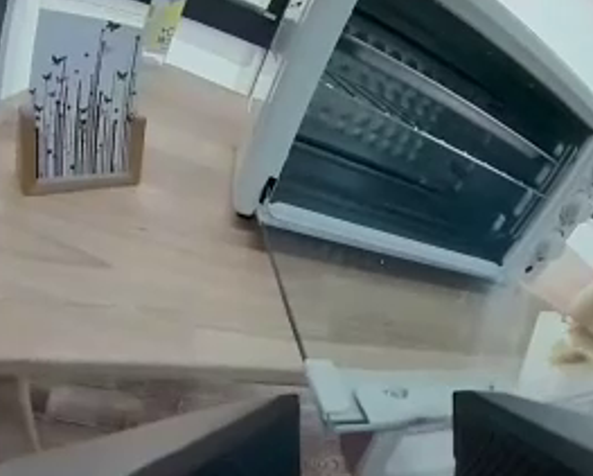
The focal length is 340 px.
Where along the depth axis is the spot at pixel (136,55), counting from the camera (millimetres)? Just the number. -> 256
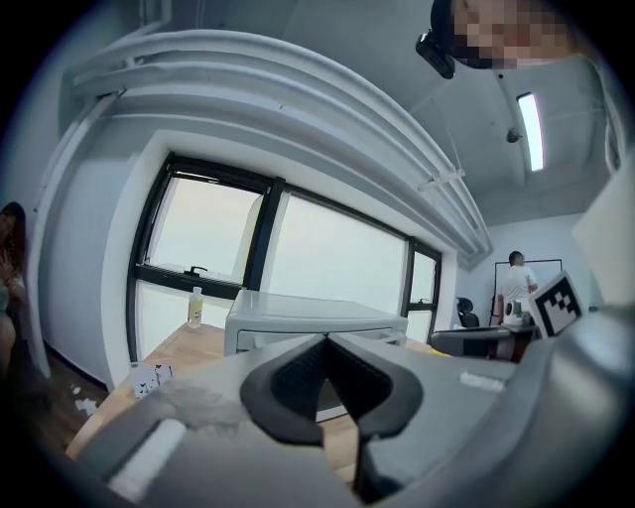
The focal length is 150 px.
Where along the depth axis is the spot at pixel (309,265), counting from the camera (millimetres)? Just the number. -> 1200
